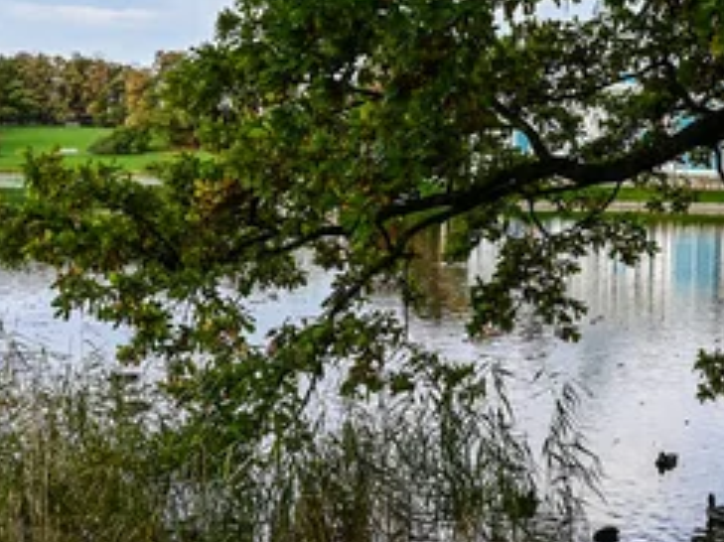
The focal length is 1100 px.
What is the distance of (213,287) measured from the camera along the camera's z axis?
7.55 meters

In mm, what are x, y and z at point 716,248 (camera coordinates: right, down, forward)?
(11520, -720, 34975)

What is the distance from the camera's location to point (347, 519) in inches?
308

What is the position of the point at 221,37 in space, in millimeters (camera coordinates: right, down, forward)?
(-844, -1428, 6801)

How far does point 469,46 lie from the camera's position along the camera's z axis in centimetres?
598

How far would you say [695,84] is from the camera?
820cm

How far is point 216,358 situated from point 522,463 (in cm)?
301

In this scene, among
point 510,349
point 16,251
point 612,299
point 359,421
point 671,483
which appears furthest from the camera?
point 612,299

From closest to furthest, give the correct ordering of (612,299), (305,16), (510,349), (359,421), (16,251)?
1. (305,16)
2. (16,251)
3. (359,421)
4. (510,349)
5. (612,299)

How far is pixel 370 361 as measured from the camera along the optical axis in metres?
8.04

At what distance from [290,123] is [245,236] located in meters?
1.53

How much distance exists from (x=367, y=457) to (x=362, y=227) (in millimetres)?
2368

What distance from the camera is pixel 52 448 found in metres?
6.80

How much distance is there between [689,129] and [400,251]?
2296mm

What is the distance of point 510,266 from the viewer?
9.68 metres

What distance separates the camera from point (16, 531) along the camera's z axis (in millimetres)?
6213

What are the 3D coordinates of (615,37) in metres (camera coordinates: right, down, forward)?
(1.98, -1.82, 8.44)

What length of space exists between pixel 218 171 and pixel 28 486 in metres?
2.22

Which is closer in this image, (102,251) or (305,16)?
(305,16)

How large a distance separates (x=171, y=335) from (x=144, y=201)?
93 centimetres

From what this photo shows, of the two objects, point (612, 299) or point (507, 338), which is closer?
point (507, 338)

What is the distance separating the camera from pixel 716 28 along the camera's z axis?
5242mm

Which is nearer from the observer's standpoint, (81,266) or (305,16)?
(305,16)
